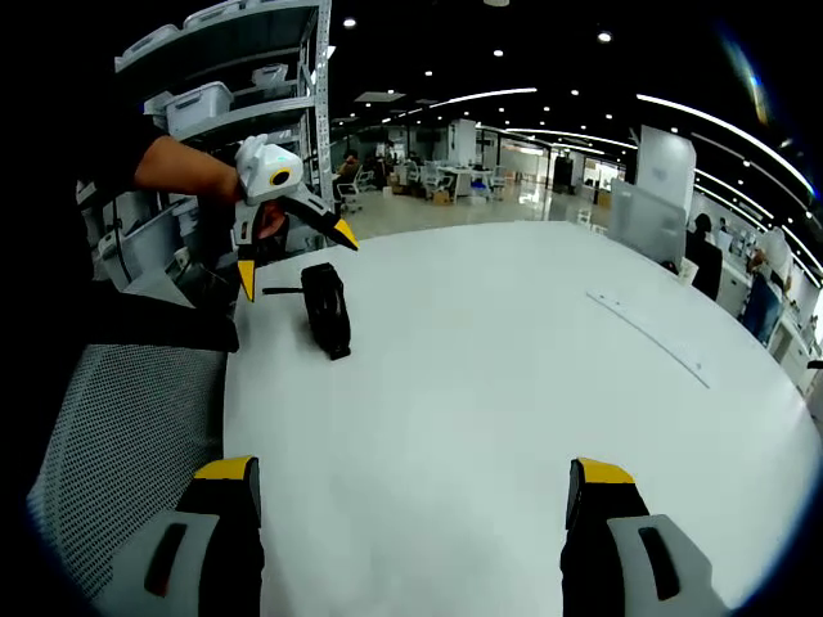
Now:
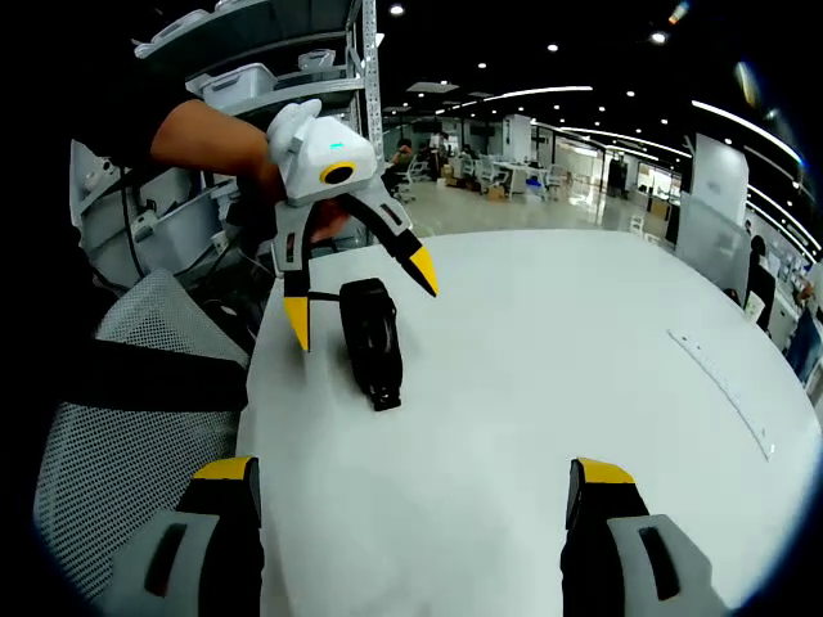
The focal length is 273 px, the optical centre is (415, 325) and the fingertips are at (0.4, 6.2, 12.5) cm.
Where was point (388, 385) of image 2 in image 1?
[340, 342]
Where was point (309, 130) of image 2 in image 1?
[263, 151]
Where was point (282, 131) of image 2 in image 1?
[245, 155]
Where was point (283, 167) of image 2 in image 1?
[244, 177]
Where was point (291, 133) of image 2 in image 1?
[252, 154]
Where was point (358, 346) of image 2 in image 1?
[315, 311]
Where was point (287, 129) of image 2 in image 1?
[249, 153]
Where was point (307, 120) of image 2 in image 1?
[260, 146]
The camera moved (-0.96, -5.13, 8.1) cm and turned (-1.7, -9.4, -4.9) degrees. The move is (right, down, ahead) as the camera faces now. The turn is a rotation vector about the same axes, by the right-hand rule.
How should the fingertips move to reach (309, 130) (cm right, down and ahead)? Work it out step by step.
Match in image 1: (263, 151)
Lens distortion: too large to triangulate
Estimated depth ≈ 15.5 cm
Right of the camera ≈ -8.0 cm
Down from the camera ≈ -14.8 cm
From the fingertips = (right, down, depth) − fingertips = (-8.0, -14.8, 15.5) − (0.4, 6.2, 12.5) = (-8.4, -21.0, 3.0) cm
Would closing now pinch that exact spot? no
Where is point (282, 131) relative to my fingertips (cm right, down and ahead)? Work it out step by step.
Match in image 1: (245, 155)
Lens distortion: too large to triangulate
Estimated depth ≈ 14.9 cm
Right of the camera ≈ -10.1 cm
Down from the camera ≈ -14.7 cm
From the fingertips = (right, down, depth) − fingertips = (-10.1, -14.7, 14.9) − (0.4, 6.2, 12.5) = (-10.5, -20.9, 2.4) cm
Would closing now pinch that exact spot? no
